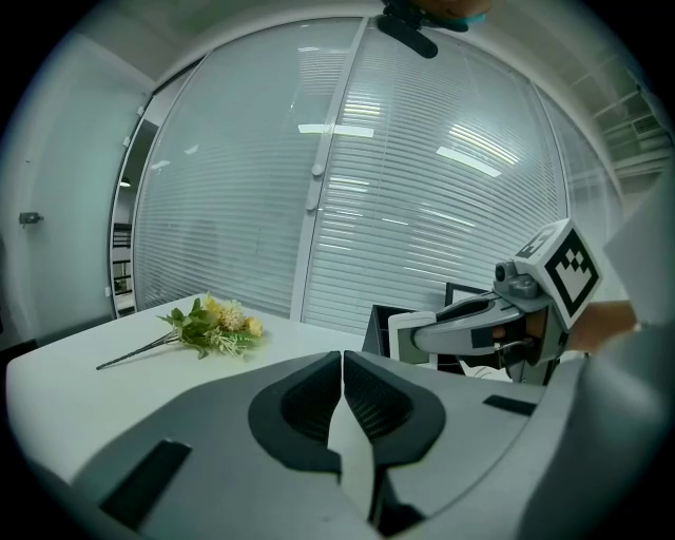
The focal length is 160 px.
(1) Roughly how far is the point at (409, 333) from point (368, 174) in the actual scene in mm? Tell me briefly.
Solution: Around 423 mm, point to point.
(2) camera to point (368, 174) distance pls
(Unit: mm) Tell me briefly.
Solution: The depth is 405 mm.
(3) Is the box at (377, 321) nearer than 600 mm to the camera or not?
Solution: Yes.
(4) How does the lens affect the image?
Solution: Fisheye distortion with dark corners
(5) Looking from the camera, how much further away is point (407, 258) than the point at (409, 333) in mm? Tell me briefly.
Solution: 275 mm, approximately.
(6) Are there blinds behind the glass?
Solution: Yes, there are horizontal blinds behind the glass.
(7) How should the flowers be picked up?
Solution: Gently, by the stem
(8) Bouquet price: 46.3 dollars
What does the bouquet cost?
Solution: 46.3 dollars
